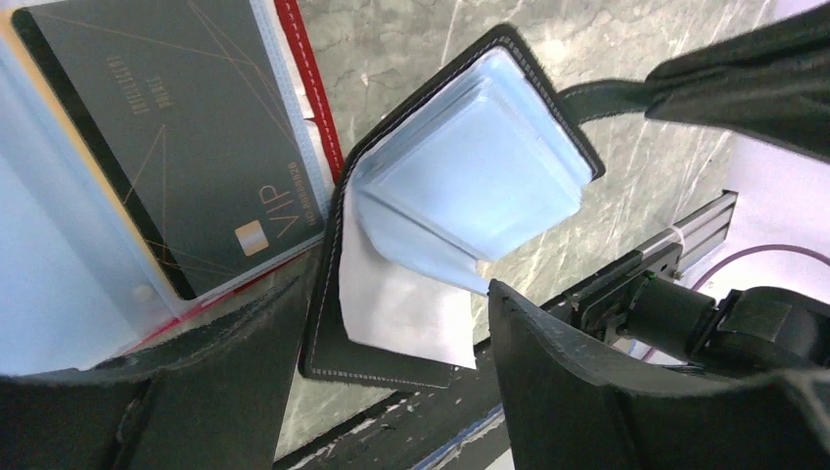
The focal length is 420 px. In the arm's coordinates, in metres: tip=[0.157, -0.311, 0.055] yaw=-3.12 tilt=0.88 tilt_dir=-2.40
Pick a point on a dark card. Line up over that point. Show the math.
Dark card: at (154, 66)
Where the gripper would land: (369, 272)
Gap right in the picture ≈ -0.056 m
Gap up in the picture ≈ 0.071 m
Picture right, in the arm's axes = (cos(yaw), sin(yaw)) = (cos(-3.12), sin(-3.12)) = (-1.000, -0.022)
Picture up, in the arm's axes = (-sin(yaw), cos(yaw)) = (0.022, -1.000)
Move = gap right · picture right + gap up · picture up = -0.056 · (-1.000, -0.022) + 0.071 · (0.022, -1.000) = (0.058, -0.070) m
Goal = tip + move = (0.157, -0.311) + (0.058, -0.070) = (0.215, -0.381) m
Distance to move = √(0.058² + (-0.070)²) = 0.091 m
Lined up to begin with (within 0.02 m)? 0.091 ≥ 0.02, so no
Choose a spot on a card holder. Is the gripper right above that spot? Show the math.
Card holder: at (474, 87)
Where the gripper would land: (369, 272)
Gap right in the picture ≈ 0.028 m
Gap up in the picture ≈ 0.066 m
Picture right, in the arm's axes = (cos(yaw), sin(yaw)) = (cos(-3.12), sin(-3.12)) = (-1.000, -0.022)
Picture up, in the arm's axes = (-sin(yaw), cos(yaw)) = (0.022, -1.000)
Move = gap right · picture right + gap up · picture up = 0.028 · (-1.000, -0.022) + 0.066 · (0.022, -1.000) = (-0.027, -0.067) m
Goal = tip + move = (0.157, -0.311) + (-0.027, -0.067) = (0.130, -0.378) m
Distance to move = √((-0.027)² + (-0.067)²) = 0.072 m
Lined up (within 0.02 m)? 0.072 ≥ 0.02, so no
